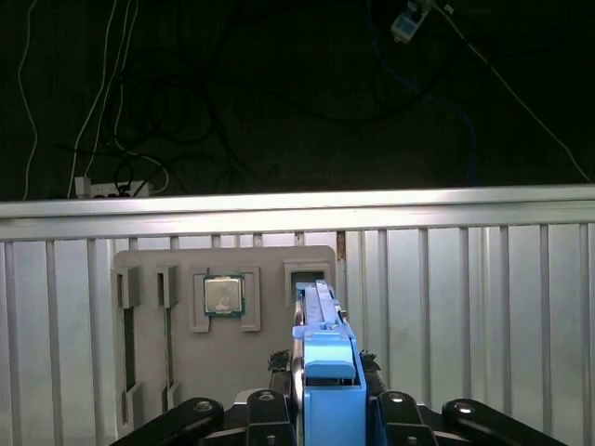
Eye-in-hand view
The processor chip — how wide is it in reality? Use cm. I'd estimate 3 cm.
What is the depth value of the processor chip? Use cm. Depth: 33 cm.
